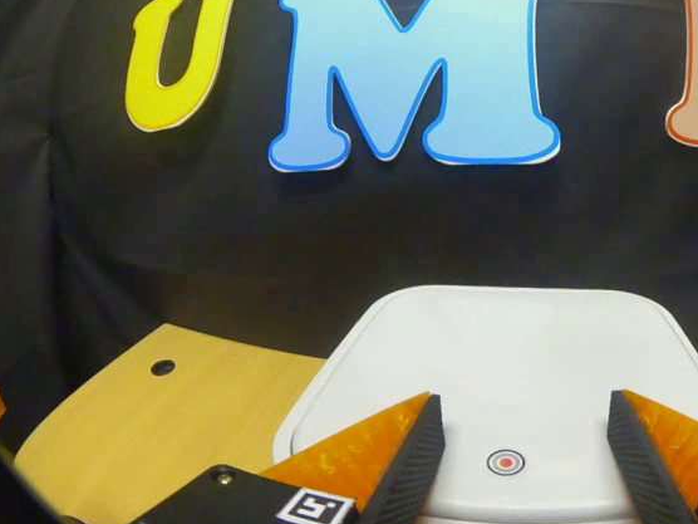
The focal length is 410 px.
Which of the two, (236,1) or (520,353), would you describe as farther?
(236,1)

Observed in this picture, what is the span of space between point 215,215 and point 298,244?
162 mm

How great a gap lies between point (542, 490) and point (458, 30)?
455 millimetres

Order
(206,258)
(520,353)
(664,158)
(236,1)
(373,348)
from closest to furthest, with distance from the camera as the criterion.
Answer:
(520,353) < (373,348) < (664,158) < (236,1) < (206,258)

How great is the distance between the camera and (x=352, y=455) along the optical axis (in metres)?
0.11

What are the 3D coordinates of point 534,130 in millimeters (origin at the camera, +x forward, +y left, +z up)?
(361, -183, 157)

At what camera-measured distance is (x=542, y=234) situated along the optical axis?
1.369ft

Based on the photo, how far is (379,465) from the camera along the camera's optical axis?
0.11m

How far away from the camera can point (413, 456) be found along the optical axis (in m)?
0.11

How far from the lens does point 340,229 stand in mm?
523

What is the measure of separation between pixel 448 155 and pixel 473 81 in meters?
0.10

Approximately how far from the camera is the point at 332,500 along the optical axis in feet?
0.27

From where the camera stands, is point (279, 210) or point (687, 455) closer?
point (687, 455)

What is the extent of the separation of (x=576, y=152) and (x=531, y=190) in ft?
0.23

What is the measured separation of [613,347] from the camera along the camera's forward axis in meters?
0.18

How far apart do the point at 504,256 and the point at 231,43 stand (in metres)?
0.52

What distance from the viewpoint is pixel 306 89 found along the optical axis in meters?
0.46

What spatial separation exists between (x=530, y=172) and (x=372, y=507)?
408 mm

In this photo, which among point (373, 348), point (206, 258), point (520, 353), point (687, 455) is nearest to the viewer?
point (687, 455)

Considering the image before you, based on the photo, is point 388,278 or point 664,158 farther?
point 388,278

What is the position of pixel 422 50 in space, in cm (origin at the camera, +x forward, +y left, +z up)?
(38.4, -6.0, 26.1)

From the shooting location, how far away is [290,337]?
66.9 centimetres

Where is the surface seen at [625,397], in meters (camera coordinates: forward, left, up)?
(0.118, -0.099, -0.063)
